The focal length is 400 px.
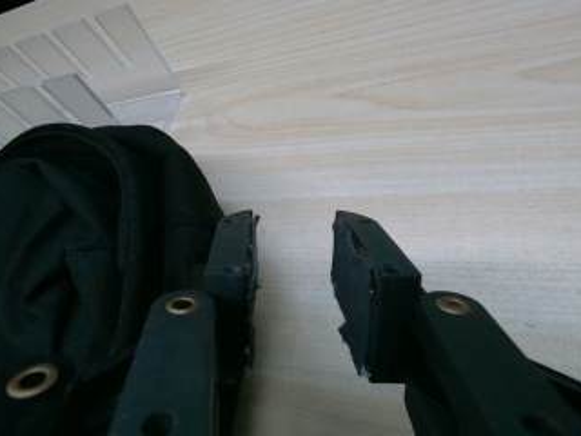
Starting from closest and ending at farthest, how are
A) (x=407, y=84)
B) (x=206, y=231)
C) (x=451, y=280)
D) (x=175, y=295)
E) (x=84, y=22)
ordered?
(x=175, y=295) < (x=206, y=231) < (x=451, y=280) < (x=407, y=84) < (x=84, y=22)

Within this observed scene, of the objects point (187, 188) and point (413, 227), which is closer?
point (187, 188)

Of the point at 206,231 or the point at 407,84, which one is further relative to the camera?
the point at 407,84

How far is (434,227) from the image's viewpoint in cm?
16.1

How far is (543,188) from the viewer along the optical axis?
0.514 ft

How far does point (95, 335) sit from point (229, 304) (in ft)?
0.236

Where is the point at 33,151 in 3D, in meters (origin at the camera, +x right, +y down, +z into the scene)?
(-0.115, -0.030, 0.168)

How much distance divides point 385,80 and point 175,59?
0.593 ft

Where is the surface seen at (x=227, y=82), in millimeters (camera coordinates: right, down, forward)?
(-43, -92, 266)

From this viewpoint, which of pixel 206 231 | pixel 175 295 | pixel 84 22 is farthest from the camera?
pixel 84 22

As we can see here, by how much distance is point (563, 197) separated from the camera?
15.2cm

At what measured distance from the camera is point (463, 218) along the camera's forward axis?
0.160 metres

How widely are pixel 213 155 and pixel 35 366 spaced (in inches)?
7.15

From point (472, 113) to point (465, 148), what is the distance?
0.021 metres

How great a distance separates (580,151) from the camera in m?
0.160

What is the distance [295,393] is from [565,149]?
140mm

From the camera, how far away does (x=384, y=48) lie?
0.764 ft

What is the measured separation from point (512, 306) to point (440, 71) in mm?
126

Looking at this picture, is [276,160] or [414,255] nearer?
[414,255]

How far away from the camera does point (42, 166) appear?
15.4 cm

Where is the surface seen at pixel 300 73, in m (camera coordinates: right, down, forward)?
(0.006, -0.089, 0.245)

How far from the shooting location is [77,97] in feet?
0.665

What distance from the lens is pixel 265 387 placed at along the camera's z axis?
0.481ft
